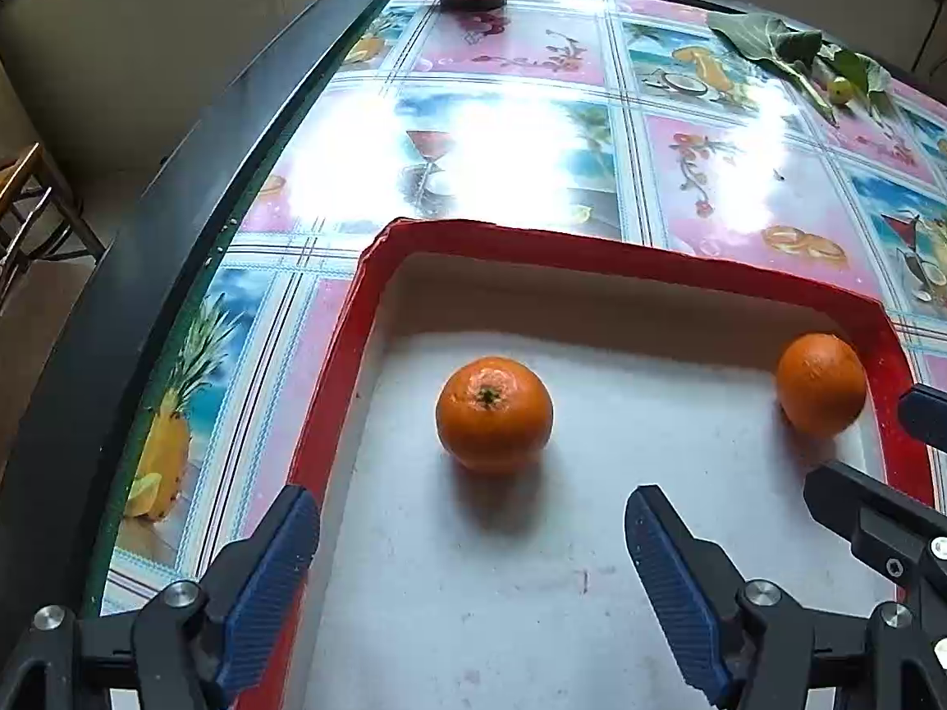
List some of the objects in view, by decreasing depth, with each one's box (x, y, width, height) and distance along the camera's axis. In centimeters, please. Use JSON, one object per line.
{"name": "green leaf", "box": [707, 13, 129, 111], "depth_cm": 32.8}
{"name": "orange fruit", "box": [436, 356, 117, 117], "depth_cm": 13.8}
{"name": "orange fruit", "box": [775, 333, 92, 105], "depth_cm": 13.6}

